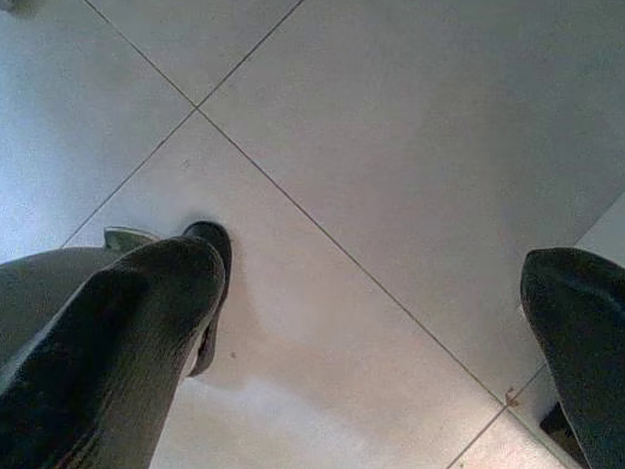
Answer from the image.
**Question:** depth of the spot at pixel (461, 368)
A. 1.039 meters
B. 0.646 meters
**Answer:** B

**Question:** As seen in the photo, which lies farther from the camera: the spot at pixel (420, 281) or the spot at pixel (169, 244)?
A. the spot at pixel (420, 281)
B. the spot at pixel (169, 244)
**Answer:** A

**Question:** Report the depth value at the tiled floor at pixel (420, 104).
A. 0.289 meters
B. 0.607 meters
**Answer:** B

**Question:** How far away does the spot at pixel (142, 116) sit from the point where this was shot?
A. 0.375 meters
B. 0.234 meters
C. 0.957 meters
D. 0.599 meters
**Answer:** D

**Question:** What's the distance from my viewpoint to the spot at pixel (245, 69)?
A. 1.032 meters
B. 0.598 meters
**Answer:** B

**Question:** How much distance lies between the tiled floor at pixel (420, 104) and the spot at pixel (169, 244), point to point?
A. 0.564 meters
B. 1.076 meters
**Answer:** A

